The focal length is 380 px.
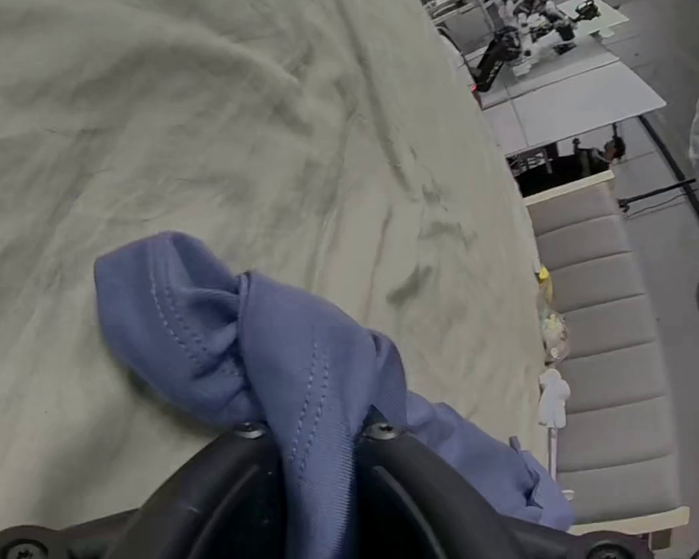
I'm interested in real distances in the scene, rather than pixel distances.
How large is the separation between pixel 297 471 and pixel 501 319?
472 mm

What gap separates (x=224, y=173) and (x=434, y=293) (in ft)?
0.66

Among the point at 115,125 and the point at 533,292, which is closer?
the point at 115,125

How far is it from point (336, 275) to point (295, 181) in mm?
47

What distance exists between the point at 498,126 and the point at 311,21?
339.9 cm

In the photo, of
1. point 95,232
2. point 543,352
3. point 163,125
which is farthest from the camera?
point 543,352

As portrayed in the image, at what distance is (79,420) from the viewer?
0.07 m

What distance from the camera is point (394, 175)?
26.3cm

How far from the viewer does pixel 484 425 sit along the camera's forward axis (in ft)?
1.13

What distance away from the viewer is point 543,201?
1316 millimetres

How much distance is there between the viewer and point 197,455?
7.6 cm

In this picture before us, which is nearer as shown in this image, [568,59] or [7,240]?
[7,240]

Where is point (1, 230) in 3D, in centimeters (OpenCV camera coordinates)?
(-7.8, -0.9, 6.1)

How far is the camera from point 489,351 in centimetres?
41.0

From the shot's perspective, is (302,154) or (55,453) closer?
(55,453)

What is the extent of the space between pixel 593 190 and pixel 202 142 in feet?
4.80

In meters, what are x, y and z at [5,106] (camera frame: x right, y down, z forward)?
(-0.087, -0.042, 0.062)

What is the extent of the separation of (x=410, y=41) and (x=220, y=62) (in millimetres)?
449

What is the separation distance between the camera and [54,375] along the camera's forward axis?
6.7 cm

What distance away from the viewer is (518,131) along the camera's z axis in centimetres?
287.4

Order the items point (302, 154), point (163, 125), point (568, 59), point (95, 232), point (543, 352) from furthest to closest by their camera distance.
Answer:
point (568, 59) → point (543, 352) → point (302, 154) → point (163, 125) → point (95, 232)

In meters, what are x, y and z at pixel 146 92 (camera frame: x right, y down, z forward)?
(-0.066, -0.061, 0.102)

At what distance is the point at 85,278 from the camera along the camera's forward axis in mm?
79
